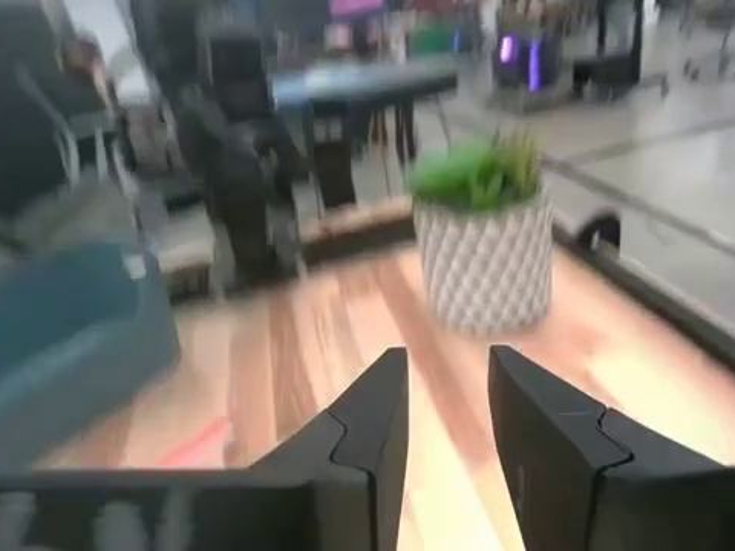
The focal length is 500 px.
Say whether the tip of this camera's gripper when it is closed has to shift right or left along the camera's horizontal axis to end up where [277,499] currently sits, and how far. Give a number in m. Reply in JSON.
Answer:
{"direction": "left", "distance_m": 0.024}

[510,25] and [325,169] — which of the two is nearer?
[325,169]

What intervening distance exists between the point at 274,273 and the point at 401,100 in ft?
2.17

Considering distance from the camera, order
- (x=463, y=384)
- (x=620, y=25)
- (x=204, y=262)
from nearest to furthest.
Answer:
(x=463, y=384) → (x=204, y=262) → (x=620, y=25)

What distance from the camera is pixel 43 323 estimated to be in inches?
23.03

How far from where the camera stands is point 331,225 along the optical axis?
75.6 centimetres

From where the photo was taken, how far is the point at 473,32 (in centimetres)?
519.2

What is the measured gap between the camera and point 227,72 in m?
0.41

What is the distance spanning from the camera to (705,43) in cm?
485.8

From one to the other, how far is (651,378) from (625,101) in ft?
15.95

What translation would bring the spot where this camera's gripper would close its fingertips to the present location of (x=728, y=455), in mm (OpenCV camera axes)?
(227, 104, 211)

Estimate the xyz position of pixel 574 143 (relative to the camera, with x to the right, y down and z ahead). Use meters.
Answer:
(1.577, -1.007, 3.671)

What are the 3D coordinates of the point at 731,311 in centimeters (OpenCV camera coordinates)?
(139.6, 13.8, 180.3)

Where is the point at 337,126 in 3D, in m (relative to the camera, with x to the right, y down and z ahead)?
(-0.026, -0.134, 0.450)

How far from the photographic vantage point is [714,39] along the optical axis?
4839 millimetres

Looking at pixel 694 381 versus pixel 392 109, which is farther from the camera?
pixel 392 109

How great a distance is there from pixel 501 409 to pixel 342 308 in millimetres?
490

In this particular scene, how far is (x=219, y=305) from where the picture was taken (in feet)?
2.09

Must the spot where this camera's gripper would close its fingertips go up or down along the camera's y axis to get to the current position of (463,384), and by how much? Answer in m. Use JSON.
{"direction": "down", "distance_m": 0.077}

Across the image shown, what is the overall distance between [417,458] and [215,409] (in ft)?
0.66

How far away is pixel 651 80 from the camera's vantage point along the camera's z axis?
476.1 cm

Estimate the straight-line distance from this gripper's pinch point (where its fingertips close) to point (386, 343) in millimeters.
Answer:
399

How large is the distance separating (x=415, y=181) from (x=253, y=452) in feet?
0.94

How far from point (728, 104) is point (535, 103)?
163.1 centimetres

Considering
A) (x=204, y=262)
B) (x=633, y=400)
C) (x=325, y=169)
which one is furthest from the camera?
(x=204, y=262)

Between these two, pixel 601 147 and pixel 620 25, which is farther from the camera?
pixel 620 25

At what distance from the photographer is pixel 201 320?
0.62m
